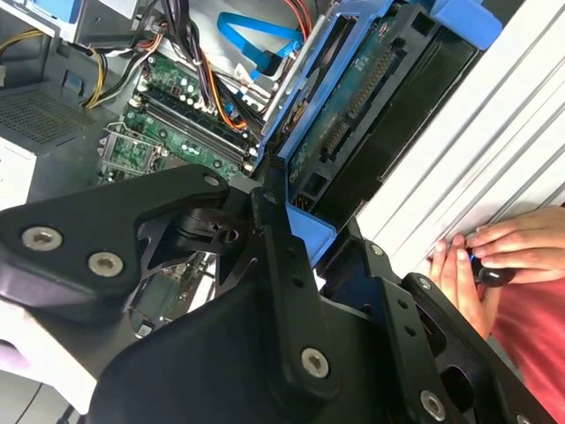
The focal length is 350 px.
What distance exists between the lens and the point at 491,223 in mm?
475

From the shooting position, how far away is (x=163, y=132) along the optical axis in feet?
1.413

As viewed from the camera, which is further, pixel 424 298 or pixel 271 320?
pixel 424 298

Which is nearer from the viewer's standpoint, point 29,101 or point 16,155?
point 16,155

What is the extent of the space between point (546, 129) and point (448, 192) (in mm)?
129

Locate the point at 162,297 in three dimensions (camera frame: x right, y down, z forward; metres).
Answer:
(-0.151, 0.112, 0.446)

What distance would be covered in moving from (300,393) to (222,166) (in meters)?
0.403

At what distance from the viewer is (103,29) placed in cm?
28.5

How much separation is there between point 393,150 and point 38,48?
445 mm

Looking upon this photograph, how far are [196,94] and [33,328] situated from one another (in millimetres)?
377

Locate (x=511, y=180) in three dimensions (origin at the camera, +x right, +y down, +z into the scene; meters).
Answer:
(0.297, -0.037, 0.446)

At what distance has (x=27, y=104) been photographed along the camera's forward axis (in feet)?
1.159

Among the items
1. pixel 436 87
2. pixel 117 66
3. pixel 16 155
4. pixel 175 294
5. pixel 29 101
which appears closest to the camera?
pixel 436 87

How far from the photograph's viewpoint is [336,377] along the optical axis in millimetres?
66

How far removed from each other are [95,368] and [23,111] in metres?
0.376

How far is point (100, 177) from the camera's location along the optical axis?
1.552ft

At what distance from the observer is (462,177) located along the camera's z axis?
45.0 centimetres

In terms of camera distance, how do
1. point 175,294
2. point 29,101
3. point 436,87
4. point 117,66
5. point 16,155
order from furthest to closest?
1. point 175,294
2. point 117,66
3. point 29,101
4. point 16,155
5. point 436,87

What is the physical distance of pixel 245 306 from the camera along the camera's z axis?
0.262 feet

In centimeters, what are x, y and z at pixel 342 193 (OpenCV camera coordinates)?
(2.2, -0.6, 12.7)

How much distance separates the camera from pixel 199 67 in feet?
1.110

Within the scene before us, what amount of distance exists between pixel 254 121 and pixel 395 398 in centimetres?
31.5

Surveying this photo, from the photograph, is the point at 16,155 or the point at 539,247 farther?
the point at 539,247
